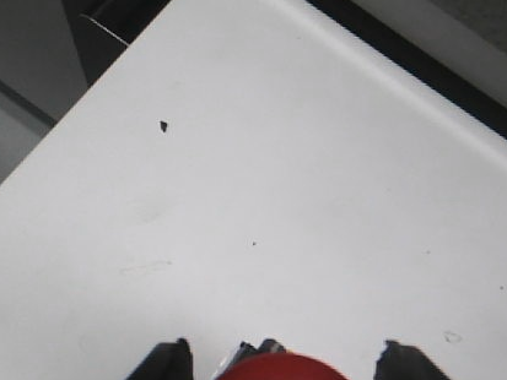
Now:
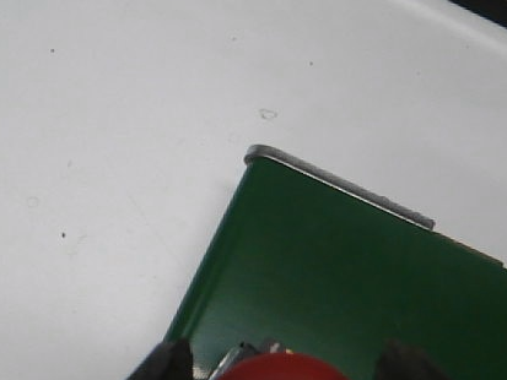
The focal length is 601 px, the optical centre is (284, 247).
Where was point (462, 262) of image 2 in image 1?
out of view
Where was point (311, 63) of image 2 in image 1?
[502, 289]
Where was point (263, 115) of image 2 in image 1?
[449, 341]
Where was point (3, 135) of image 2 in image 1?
[197, 332]
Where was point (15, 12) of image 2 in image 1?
[223, 201]
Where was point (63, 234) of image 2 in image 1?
out of view
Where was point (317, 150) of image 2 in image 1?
out of view
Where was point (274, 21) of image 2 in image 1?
[470, 239]
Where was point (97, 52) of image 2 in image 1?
[296, 252]
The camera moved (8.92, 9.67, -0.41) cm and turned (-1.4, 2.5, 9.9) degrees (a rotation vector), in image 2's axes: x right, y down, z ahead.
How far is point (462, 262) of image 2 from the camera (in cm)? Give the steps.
Same point in image 1: out of view, so can't triangulate
Depth ≈ 24.2 cm
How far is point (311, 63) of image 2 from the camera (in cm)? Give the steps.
Same point in image 1: (502, 289)
Lens distortion: small
With the camera's turn undone = (502, 289) rotated by (1.4, -2.5, -9.9) degrees = (475, 239)
Shift in y = 239 − 63 = 176 px
Pixels from centre = 239 − 247 = -8 px
Depth = (focal length × move down − pixels from centre × move ahead) / shift = (601 × 9.67 − (-8) × (-0.41)) / 176 = (5811.67 − 3.28) / 176 = 5808.39 / 176 = 33.0 cm
